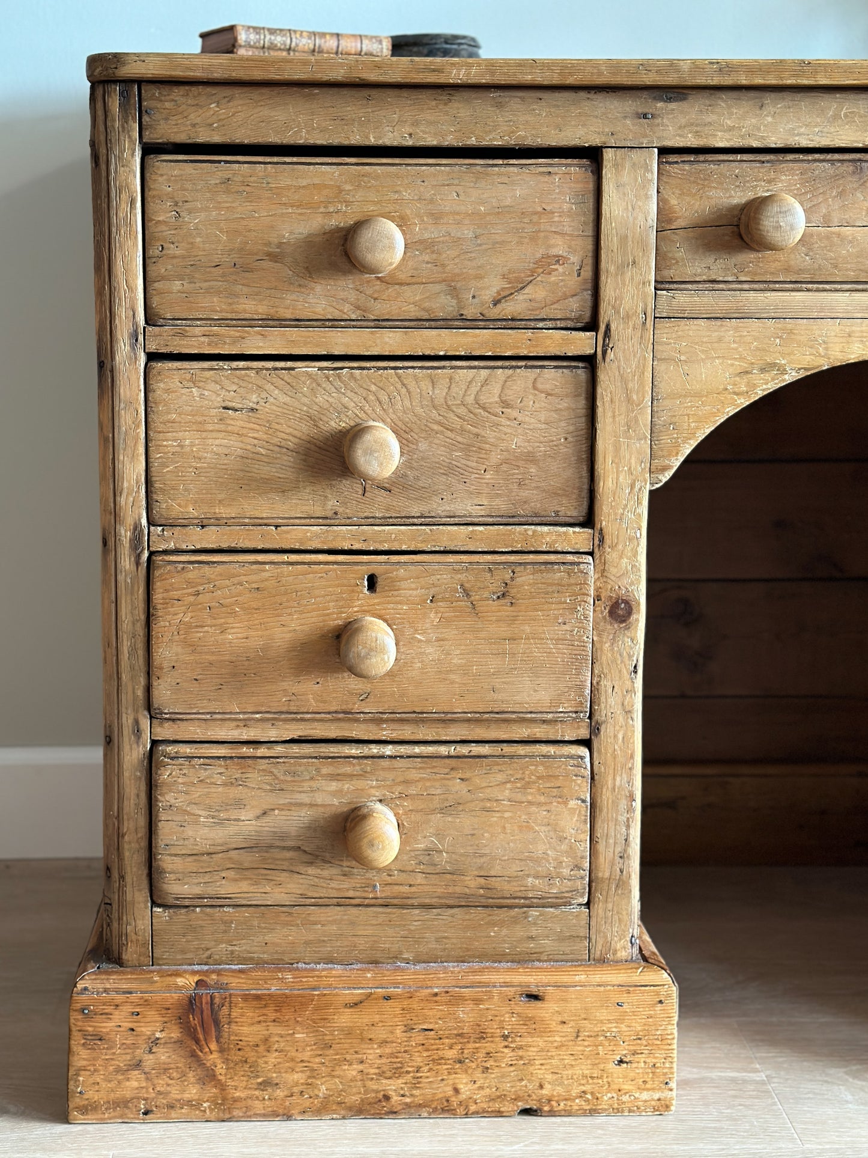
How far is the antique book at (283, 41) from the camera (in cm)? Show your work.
Edges: (200, 38), (392, 42)
Real size ≈ 18.1 cm
Size in pixels = √((392 - 200)² + (42 - 38)²) = 192 px
Focal length ≈ 1070 px
Distance from the camera = focal length · real size / size in pixels = 1070 · 18.1 / 192 = 100.9 cm
